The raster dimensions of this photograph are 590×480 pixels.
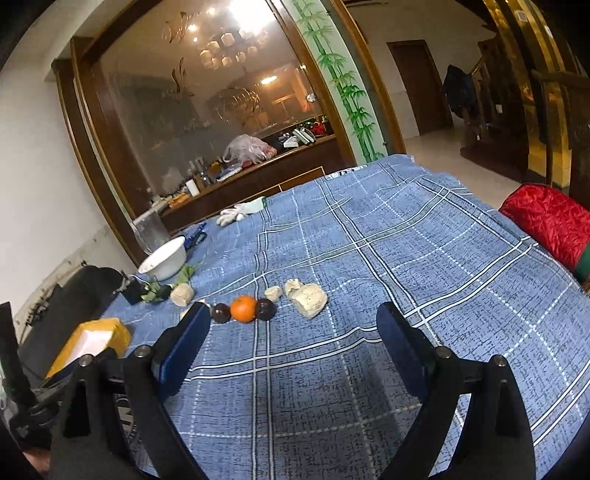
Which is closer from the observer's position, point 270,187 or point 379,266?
point 379,266

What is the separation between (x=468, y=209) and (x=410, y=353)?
10.50 inches

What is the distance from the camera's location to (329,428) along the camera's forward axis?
12.5 centimetres

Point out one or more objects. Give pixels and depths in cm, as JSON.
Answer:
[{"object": "orange", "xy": [243, 308], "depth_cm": 26.1}, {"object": "blue cloth", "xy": [406, 266], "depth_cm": 23.8}, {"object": "dark plum", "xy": [266, 309], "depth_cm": 25.3}]

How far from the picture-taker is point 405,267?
0.237 metres

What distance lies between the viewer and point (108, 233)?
1.327m

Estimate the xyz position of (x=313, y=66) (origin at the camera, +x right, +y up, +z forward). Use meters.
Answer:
(0.088, 0.731, 0.725)

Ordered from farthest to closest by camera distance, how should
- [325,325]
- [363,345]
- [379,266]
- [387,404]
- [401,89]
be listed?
[401,89]
[379,266]
[325,325]
[363,345]
[387,404]

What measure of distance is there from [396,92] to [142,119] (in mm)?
4070

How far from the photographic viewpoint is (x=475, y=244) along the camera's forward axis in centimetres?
19.8

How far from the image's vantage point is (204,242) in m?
0.588

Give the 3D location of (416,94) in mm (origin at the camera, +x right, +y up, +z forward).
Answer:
(2335, 2799, 3102)

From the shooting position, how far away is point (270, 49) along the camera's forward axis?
0.794 m

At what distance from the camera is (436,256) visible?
22.5 centimetres

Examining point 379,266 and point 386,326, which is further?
point 379,266

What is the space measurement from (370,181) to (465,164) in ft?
8.196

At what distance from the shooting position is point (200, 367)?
0.733ft

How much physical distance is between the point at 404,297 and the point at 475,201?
18.7 centimetres
